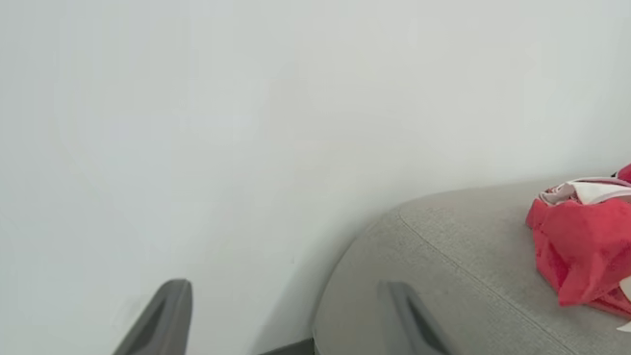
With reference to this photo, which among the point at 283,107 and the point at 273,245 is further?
the point at 273,245

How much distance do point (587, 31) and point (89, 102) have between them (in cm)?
67.8

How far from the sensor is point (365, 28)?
468 millimetres

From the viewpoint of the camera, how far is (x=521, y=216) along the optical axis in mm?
543

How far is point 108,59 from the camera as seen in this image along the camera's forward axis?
1.126ft

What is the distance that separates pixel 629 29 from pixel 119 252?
0.826 m

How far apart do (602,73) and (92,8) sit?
795 millimetres

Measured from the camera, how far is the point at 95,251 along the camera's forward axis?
0.417 meters

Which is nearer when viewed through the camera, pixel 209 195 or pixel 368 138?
pixel 209 195

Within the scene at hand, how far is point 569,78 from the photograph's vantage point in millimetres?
752

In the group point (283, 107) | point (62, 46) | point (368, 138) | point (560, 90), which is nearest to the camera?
point (62, 46)

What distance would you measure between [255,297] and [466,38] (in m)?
0.398

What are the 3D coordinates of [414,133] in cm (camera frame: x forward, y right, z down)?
(59.6, 12.3, -5.3)

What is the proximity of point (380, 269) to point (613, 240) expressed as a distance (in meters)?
0.227

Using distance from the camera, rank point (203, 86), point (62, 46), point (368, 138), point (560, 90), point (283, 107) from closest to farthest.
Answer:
point (62, 46) < point (203, 86) < point (283, 107) < point (368, 138) < point (560, 90)

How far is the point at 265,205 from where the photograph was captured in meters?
0.512

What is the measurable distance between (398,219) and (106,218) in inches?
12.39

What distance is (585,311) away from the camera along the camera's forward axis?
0.420 m

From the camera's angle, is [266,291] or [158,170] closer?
[158,170]

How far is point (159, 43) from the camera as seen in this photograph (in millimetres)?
360

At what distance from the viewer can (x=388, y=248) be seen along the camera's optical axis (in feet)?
1.755

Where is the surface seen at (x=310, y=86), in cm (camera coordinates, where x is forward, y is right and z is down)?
(46.5, -0.4, -8.7)

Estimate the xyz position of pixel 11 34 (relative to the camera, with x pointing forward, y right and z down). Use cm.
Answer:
(30.0, -19.5, -9.2)
